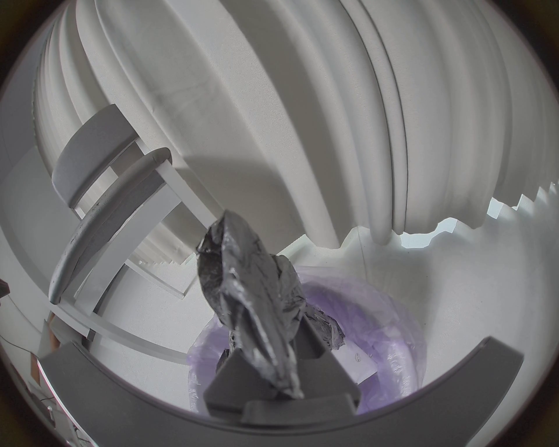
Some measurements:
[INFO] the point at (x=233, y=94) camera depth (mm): 241
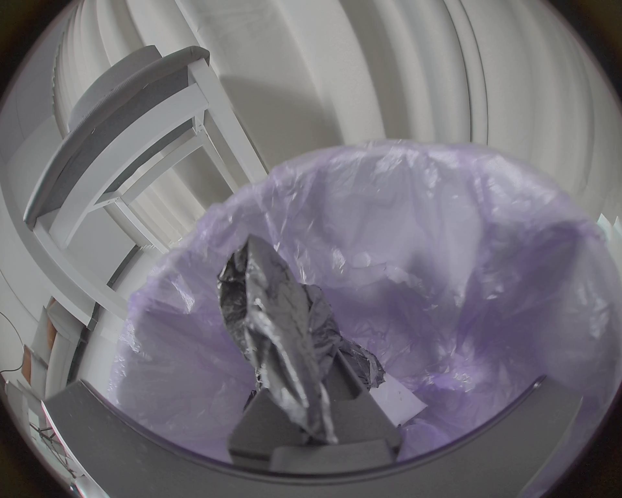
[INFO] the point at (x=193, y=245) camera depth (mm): 109
